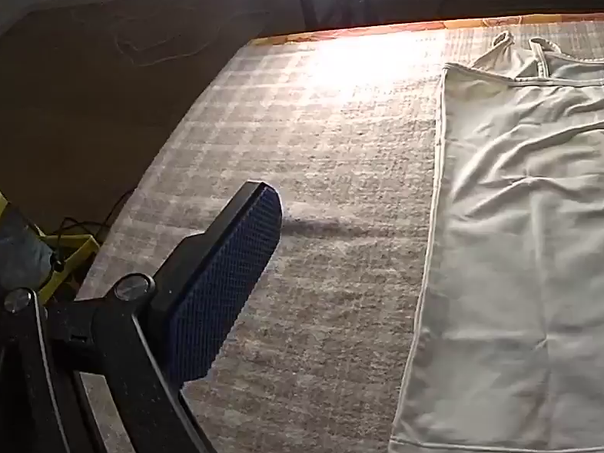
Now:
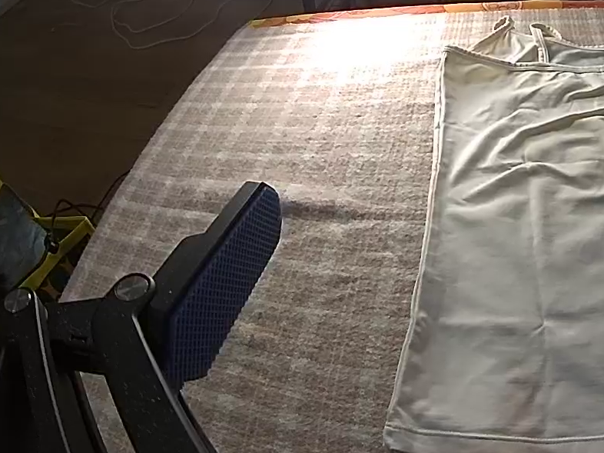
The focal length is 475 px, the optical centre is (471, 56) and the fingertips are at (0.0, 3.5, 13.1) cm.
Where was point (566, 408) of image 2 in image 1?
[571, 420]
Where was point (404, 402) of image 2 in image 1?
[409, 417]
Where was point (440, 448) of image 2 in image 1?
out of view
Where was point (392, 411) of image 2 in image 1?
[397, 425]
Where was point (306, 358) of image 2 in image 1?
[312, 374]
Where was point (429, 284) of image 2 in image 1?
[433, 299]
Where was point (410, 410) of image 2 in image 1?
[415, 424]
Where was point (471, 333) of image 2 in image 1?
[476, 347]
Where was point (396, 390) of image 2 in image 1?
[400, 404]
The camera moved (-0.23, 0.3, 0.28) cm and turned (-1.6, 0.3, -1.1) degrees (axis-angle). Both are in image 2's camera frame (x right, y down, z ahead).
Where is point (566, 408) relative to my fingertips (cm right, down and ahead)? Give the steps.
In image 1: (571, 420)
Lens distortion: too large to triangulate
Depth by eye ≈ 21.3 cm
Right of the camera ≈ 5.5 cm
Down from the camera ≈ 20.2 cm
From the fingertips = (right, down, depth) − fingertips = (5.5, 20.2, 21.3) − (0.0, 3.5, 13.1) = (5.5, 16.7, 8.2) cm
If I closed now, would that point be between the fingertips? no
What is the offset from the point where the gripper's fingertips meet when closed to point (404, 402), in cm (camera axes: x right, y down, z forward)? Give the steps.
In image 1: (409, 417)
Lens distortion: too large to triangulate
Depth by eye ≈ 22.0 cm
Right of the camera ≈ -3.9 cm
Down from the camera ≈ 20.2 cm
From the fingertips = (right, down, depth) − fingertips = (-3.9, 20.2, 22.0) − (0.0, 3.5, 13.1) = (-3.9, 16.7, 8.9) cm
If I closed now, would that point be between the fingertips? no
